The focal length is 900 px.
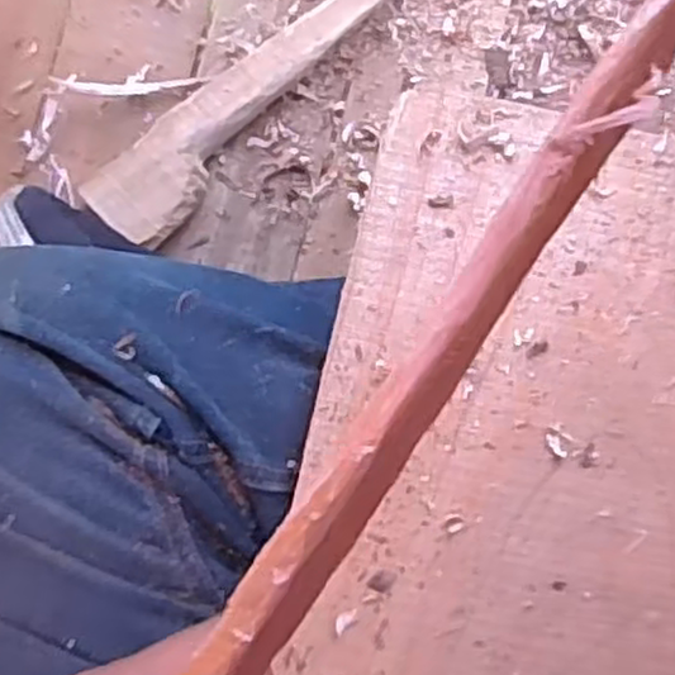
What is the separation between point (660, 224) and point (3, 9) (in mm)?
418

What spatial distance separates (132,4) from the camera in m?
0.567

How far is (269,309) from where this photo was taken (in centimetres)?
42.9

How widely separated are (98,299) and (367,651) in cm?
17.9

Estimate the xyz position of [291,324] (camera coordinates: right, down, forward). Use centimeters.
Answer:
(-2.0, -0.6, 42.3)

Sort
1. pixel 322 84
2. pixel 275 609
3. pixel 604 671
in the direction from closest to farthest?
pixel 275 609, pixel 604 671, pixel 322 84

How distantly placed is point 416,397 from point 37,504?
0.192 meters

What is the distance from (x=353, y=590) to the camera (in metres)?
0.370

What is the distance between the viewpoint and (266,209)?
0.568m

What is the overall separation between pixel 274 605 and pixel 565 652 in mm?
179

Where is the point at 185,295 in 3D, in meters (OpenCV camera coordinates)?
(-0.065, -0.019, 0.400)

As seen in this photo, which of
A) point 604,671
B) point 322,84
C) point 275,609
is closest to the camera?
point 275,609

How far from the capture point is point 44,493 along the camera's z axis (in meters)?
0.359

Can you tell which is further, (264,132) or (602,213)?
(264,132)

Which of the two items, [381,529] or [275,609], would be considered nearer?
[275,609]

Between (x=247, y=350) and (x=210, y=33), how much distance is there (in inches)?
10.05

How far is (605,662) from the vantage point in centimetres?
36.5

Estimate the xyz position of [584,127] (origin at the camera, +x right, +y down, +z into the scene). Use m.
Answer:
(0.058, -0.049, 0.202)

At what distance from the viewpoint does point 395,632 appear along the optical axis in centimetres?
36.9

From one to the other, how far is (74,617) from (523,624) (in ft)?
0.585

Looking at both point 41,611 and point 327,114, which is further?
point 327,114

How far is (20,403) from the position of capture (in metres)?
0.355

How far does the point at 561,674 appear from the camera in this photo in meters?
0.365
